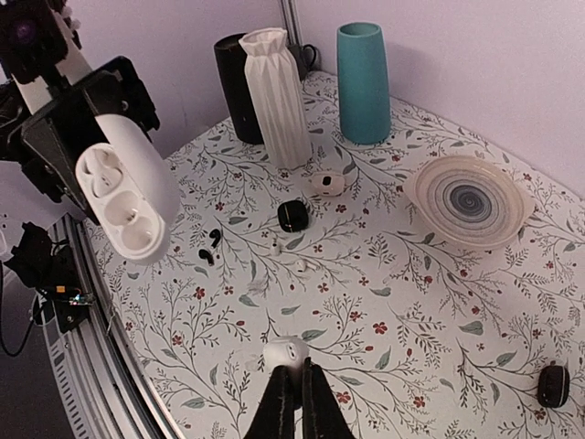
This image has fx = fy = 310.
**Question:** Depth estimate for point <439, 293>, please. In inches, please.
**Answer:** 14.5 in.

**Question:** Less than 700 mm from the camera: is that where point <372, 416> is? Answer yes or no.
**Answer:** Yes.

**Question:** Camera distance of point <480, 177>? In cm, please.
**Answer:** 45.8 cm.

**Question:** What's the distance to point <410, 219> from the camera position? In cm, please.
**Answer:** 44.7 cm.

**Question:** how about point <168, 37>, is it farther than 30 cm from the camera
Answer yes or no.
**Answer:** Yes.

